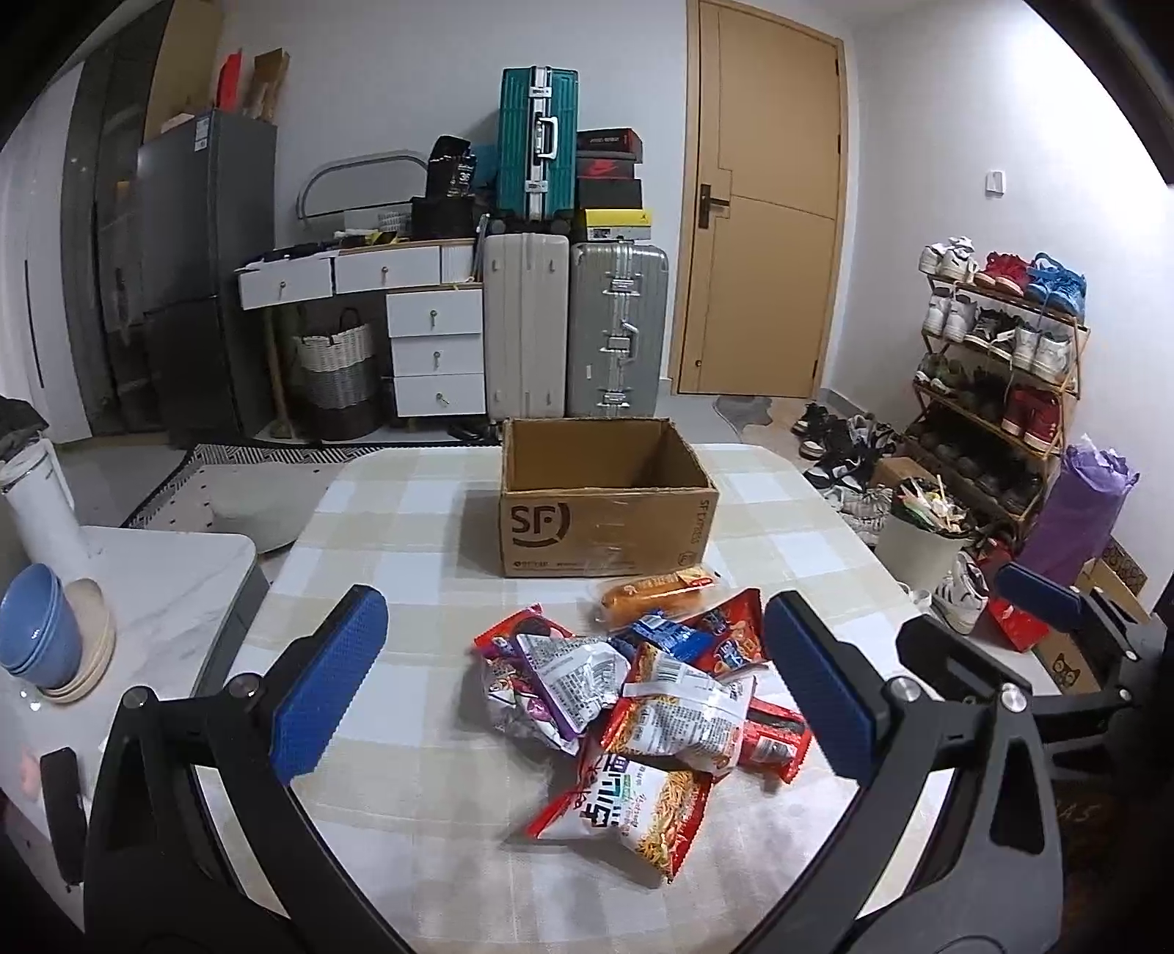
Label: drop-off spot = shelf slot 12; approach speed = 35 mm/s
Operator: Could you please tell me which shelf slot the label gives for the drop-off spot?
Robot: The label gives shelf slot 12 for the drop-off spot.
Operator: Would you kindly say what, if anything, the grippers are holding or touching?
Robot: The grippers do not appear to be holding anything.
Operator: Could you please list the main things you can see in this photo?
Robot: There are snack packets, a cardboard box, a checked tablecloth, suitcases, a white desk, a door, blue bowls and a rack of shoes.
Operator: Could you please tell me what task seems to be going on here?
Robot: It looks like the packaged snacks on the table are to be packed into the box.
Operator: To pick up the cardboard box at [604, 514], how wide is it across?
Robot: 20.0cm
